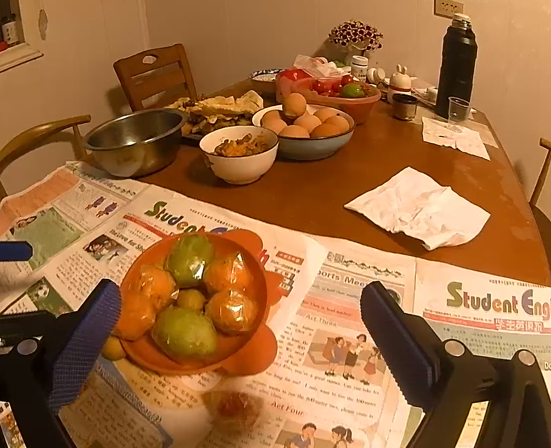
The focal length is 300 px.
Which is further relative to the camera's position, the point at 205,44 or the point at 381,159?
the point at 205,44

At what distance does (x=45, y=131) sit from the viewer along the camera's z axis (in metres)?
0.807

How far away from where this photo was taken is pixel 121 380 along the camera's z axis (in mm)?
196

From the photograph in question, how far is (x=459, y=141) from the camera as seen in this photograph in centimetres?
56.8

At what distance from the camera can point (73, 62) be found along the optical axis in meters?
0.869

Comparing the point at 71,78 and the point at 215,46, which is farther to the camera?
the point at 215,46

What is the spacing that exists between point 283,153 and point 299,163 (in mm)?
33

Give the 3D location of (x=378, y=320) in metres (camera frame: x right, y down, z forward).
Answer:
(0.037, 0.034, 0.099)

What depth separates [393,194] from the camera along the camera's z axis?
15.92 inches

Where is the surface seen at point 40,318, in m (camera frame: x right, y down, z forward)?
(-0.133, 0.059, 0.129)

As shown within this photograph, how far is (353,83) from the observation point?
0.591 metres

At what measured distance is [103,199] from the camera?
1.306 feet

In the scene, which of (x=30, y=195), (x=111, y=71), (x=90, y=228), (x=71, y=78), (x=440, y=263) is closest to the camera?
(x=440, y=263)

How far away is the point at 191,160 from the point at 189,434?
42.4 cm

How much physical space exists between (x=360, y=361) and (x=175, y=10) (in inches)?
58.20

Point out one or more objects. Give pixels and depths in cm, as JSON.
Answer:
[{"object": "bowl", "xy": [244, 357], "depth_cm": 19.9}]

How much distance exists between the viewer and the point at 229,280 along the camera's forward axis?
24.4cm

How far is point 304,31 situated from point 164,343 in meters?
1.174
